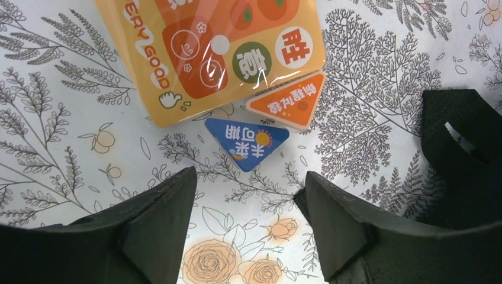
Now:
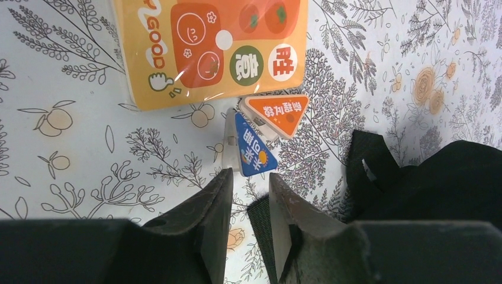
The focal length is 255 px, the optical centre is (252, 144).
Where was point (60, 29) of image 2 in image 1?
[88, 69]
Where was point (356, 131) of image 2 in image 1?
[427, 91]
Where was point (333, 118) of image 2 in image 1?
[387, 83]
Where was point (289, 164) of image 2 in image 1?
[336, 146]
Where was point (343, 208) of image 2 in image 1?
[429, 189]
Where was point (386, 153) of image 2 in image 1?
[487, 112]
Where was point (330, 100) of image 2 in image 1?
[376, 63]
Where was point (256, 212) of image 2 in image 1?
[305, 201]
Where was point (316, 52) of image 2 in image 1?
[341, 13]
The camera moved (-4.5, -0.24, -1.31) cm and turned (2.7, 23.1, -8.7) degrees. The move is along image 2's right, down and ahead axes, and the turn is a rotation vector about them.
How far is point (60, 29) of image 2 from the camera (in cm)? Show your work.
Match in image 1: (88, 69)
Lens distortion: small
Without the rotation = (88, 69) rotated by (-2.7, -23.1, 8.7) degrees = (-94, 6)
Parallax in x = -94 - 60 = -154 px
Pixels from centre = -94 - 252 = -346 px
Depth = (focal length * move right - pixels from centre * move ahead) / parallax = (255 * (-4.5) - (-346) * (-1.31)) / (-154) = (-1147.5 - 453.26) / (-154) = -1600.76 / (-154) = 10.4 cm
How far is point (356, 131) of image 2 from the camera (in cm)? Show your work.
Match in image 1: (427, 91)
Lens distortion: small
Without the rotation = (427, 91) rotated by (-2.7, -23.1, 8.7) degrees = (307, 127)
Parallax in x = 307 - 356 = -49 px
Pixels from centre = 307 - 252 = 55 px
Depth = (focal length * move right - pixels from centre * move ahead) / parallax = (255 * (-4.5) - 55 * (-1.31)) / (-49) = (-1147.5 - (-72.05)) / (-49) = -1075.45 / (-49) = 21.9 cm
